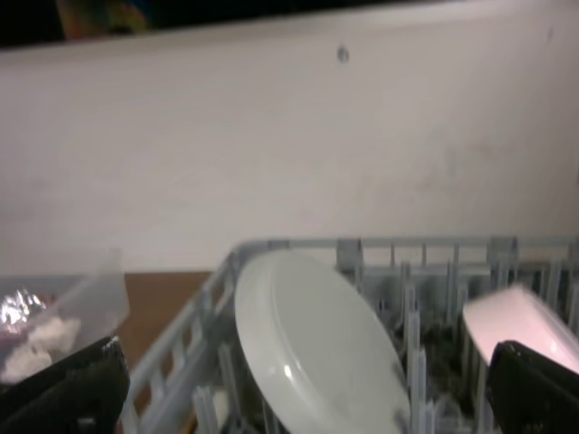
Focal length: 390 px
Tell me: the point at x=71, y=118 or the point at x=468, y=78, which is nearer the camera?

The point at x=468, y=78.

which one is more distant the point at x=209, y=86 or the point at x=218, y=294

The point at x=209, y=86.

Distance from the point at x=292, y=230 to the point at x=218, y=294? Roughly is fine.

24 cm.

How far is the point at x=45, y=123 from me, looking through this camera? Roughly is fine.

66 cm.

The point at x=538, y=306 is how far from the camera? Roughly is fine.

30 cm.

How far back from the lens is the point at x=292, y=230? Roughly is fine.

66 cm.

how far is it the point at x=538, y=306 to the point at x=209, y=86
Roughly is fine.

52 cm.

